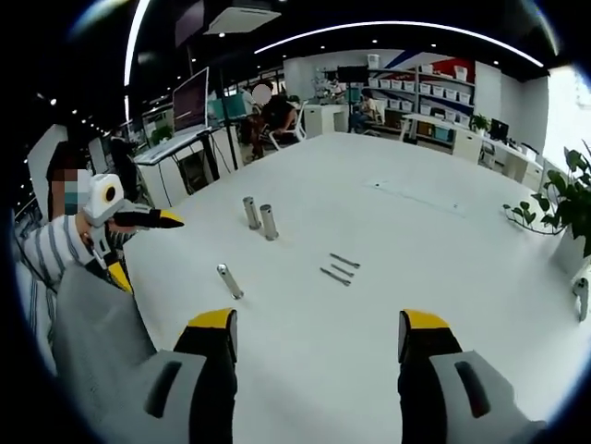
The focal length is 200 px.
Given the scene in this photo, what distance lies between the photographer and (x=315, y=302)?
0.250 m

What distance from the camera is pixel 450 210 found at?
15.29 inches

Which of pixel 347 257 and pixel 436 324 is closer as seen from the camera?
pixel 436 324

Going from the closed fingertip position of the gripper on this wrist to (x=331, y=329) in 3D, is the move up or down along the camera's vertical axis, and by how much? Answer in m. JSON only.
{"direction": "down", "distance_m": 0.065}

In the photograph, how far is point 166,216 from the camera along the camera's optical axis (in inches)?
10.69

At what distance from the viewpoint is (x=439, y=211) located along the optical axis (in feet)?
1.277

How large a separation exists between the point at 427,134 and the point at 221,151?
466.6 centimetres

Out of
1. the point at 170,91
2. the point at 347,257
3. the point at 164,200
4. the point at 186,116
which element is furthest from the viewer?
the point at 170,91

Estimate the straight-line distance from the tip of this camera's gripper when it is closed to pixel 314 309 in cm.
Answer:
12.6

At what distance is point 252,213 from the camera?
0.368 m

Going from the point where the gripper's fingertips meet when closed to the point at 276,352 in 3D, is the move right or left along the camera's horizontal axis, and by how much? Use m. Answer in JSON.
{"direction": "left", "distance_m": 0.040}

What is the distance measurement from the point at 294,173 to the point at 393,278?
1.463ft

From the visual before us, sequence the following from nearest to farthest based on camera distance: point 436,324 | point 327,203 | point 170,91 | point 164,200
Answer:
point 436,324 → point 327,203 → point 164,200 → point 170,91

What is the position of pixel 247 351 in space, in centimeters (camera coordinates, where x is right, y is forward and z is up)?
(-7.3, 19.5, -15.3)

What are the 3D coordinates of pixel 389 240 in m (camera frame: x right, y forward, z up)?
(0.147, 0.331, -0.026)

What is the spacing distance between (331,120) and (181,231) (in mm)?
3707

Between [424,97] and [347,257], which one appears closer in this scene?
[347,257]

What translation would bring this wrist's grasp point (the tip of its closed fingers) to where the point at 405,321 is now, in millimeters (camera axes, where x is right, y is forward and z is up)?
(50, -36, 10)

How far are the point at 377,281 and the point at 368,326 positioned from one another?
74mm

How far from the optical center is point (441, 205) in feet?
1.330

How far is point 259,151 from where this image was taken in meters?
2.281

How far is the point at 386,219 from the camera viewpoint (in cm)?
37.9

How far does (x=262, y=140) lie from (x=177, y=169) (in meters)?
1.078

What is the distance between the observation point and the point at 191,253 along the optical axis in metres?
0.340

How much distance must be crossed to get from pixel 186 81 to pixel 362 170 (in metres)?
0.813

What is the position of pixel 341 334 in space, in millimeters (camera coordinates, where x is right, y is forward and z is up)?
(41, 210, -131)

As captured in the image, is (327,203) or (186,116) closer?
(327,203)
